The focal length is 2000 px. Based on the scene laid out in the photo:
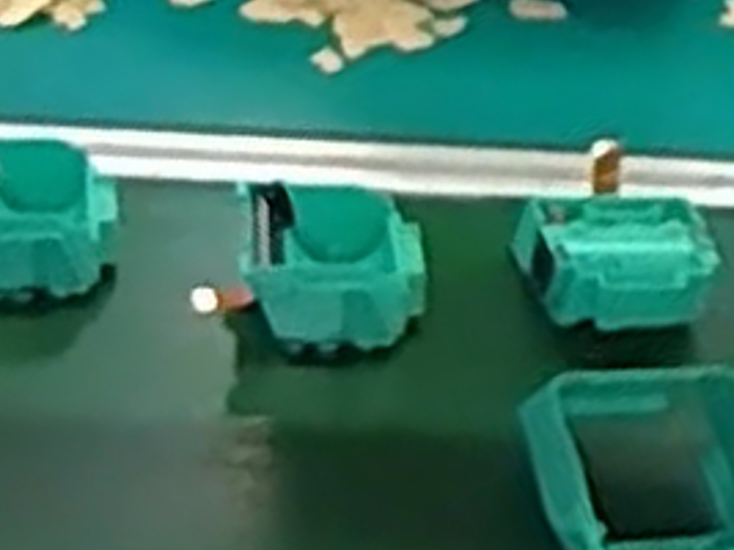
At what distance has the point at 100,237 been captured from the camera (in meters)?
0.881

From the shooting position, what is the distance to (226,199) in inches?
36.61

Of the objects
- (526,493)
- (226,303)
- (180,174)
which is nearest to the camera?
(526,493)

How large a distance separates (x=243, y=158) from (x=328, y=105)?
3.66 inches

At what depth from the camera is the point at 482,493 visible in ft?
2.528

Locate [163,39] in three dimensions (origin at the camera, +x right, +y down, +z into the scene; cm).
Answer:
(-11.1, -12.9, 108.6)

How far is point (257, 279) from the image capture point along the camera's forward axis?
0.839 m

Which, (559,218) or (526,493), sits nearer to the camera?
(526,493)

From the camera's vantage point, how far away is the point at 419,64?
3.539ft

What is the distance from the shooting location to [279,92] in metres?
1.047

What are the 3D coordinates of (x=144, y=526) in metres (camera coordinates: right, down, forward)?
(-0.083, 0.094, 0.748)

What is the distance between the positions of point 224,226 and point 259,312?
6.4 cm

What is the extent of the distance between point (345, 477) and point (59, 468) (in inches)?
4.37

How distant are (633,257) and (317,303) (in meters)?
0.139

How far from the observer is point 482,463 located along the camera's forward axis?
78.4 centimetres

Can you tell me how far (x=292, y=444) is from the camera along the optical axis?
2.615 ft

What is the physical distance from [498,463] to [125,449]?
147mm

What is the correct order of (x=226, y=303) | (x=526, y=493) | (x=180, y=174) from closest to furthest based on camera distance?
(x=526, y=493)
(x=226, y=303)
(x=180, y=174)

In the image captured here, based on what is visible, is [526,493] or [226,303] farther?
[226,303]

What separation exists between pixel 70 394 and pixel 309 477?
4.24 inches

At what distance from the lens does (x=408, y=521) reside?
0.761m

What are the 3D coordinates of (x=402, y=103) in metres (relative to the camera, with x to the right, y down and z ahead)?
(0.019, -0.090, 1.046)
